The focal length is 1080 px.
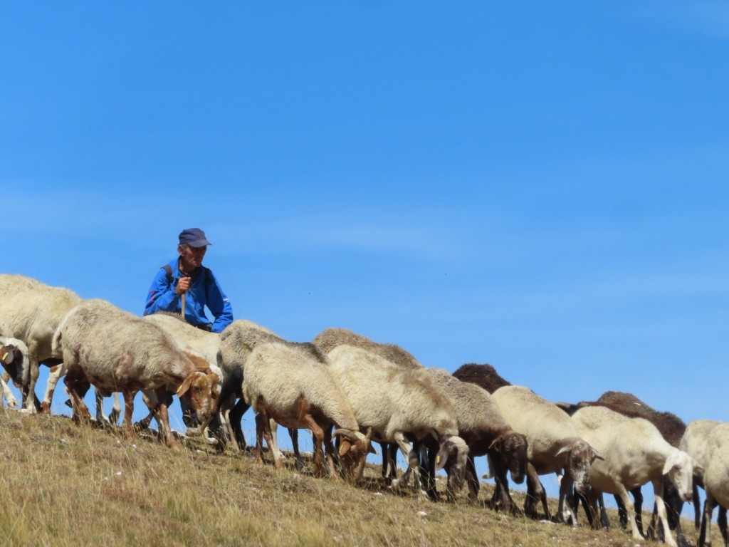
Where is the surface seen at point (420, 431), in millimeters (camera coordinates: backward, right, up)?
(-15875, 822, -2329)

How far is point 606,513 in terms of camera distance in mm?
18734

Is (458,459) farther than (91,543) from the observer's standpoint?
Yes

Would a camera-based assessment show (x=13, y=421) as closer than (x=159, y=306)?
Yes

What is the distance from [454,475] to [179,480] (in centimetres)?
438

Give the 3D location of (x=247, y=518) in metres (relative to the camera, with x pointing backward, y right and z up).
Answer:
(-11.20, -1.21, -2.54)

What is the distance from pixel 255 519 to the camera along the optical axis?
1121 cm

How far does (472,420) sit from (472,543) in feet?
14.0

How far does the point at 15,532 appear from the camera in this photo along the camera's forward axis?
970 centimetres

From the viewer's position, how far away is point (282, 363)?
606 inches

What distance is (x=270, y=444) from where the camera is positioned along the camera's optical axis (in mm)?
15289

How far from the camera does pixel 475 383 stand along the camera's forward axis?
20359 millimetres

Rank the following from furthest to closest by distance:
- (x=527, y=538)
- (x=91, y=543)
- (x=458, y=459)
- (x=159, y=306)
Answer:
(x=159, y=306) → (x=458, y=459) → (x=527, y=538) → (x=91, y=543)

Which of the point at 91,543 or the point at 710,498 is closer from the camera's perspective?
the point at 91,543

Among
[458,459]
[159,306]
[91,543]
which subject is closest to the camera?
[91,543]

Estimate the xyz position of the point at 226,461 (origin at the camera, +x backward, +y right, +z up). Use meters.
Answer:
(-14.50, -1.85, -2.53)

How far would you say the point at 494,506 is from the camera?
15836 mm

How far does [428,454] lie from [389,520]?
174 inches

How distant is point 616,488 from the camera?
54.7ft

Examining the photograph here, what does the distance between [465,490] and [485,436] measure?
1.49m

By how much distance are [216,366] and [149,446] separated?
2.74 m

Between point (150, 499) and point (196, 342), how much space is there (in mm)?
6483

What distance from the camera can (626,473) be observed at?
16.5 m
